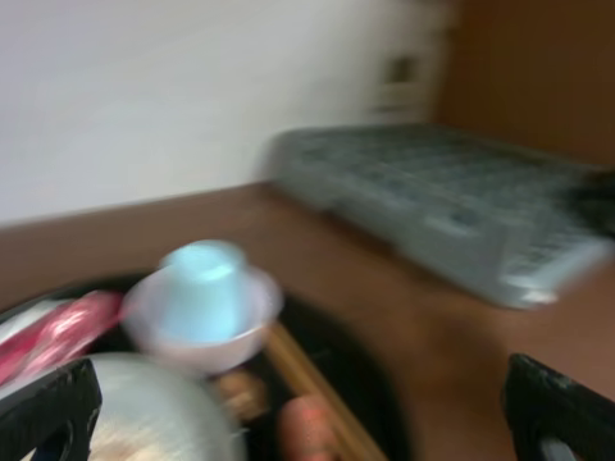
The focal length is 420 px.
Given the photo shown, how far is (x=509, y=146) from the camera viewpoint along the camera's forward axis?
37.12 inches

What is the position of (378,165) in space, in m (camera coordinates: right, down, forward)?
(0.114, -0.104, 0.669)

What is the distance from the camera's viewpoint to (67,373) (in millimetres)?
84

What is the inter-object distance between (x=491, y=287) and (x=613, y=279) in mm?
243

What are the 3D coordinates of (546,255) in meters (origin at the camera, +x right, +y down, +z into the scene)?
(0.326, 0.034, 0.568)

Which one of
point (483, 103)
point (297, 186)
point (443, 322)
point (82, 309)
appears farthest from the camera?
point (483, 103)

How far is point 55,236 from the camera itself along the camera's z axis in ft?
1.707

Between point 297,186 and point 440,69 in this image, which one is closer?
point 297,186

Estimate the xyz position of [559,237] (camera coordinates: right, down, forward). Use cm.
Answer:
(38.0, 1.1, 62.8)

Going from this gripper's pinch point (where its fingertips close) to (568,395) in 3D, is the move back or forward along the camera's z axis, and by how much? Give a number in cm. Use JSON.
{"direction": "back", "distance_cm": 2.2}

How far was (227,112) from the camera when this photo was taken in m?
0.688

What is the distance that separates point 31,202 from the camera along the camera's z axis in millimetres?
544

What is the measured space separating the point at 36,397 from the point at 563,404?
0.311ft

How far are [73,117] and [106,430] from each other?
0.420 metres

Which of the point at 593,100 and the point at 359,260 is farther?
the point at 593,100

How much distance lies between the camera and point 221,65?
25.52 inches

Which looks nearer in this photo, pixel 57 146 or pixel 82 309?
pixel 82 309

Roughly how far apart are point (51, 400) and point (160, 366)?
0.849 ft

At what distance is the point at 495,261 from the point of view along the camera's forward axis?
50.0 cm

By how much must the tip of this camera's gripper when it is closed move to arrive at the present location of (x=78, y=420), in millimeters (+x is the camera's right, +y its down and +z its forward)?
(-47, 7, -8)

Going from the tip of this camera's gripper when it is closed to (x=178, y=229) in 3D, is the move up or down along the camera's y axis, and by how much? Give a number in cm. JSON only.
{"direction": "up", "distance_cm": 3.5}

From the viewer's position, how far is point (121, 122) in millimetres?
580

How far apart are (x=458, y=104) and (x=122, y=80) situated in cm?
78.1

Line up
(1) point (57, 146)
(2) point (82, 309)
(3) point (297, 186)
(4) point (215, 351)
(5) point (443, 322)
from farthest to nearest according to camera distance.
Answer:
1. (3) point (297, 186)
2. (1) point (57, 146)
3. (5) point (443, 322)
4. (2) point (82, 309)
5. (4) point (215, 351)

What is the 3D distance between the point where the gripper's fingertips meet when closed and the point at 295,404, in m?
0.219

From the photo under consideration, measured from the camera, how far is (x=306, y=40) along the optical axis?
2.418ft

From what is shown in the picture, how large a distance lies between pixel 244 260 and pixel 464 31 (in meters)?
0.804
